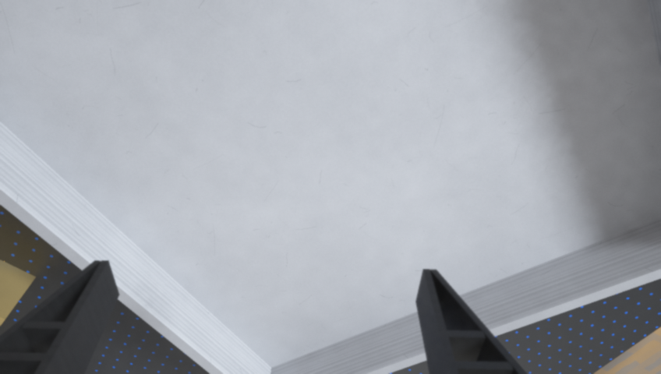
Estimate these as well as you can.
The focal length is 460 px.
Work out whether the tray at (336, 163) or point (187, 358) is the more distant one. point (187, 358)
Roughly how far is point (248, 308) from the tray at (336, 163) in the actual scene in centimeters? around 10.6 cm
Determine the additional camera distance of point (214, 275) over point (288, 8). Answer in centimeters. around 7.5 cm
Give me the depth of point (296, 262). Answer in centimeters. around 23.8 cm
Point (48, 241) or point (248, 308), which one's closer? point (48, 241)
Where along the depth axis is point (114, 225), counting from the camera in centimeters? around 22.3 cm
